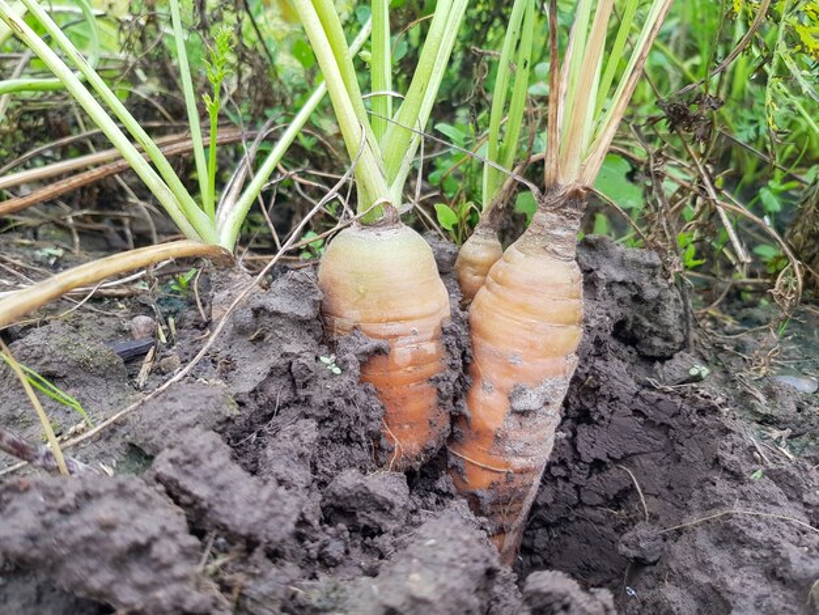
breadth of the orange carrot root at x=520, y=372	4.2 centimeters
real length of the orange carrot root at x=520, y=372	15.7 centimeters
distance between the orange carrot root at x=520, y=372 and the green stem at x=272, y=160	14.4 centimeters
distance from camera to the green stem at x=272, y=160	48.6 centimeters
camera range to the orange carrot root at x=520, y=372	46.9 centimeters
